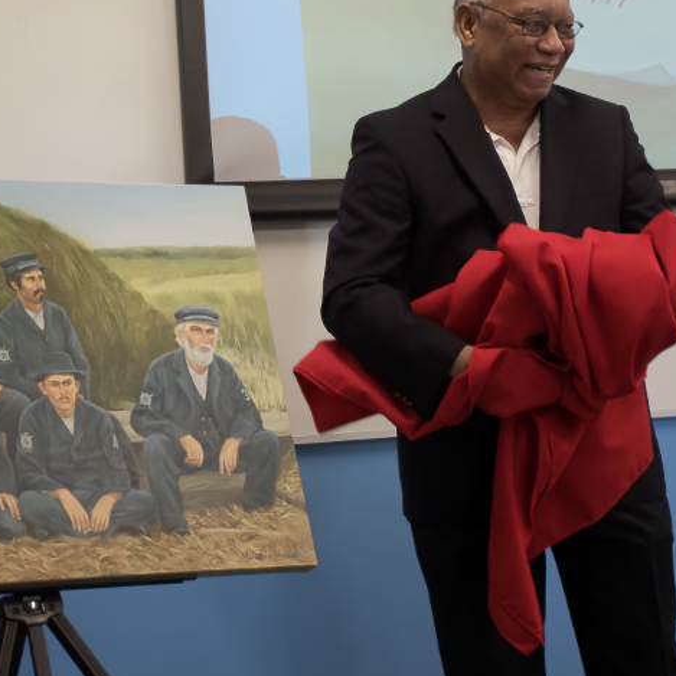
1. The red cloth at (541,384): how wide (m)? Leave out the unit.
0.67
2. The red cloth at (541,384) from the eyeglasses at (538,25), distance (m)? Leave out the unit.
0.60
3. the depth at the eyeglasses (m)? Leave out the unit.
2.26
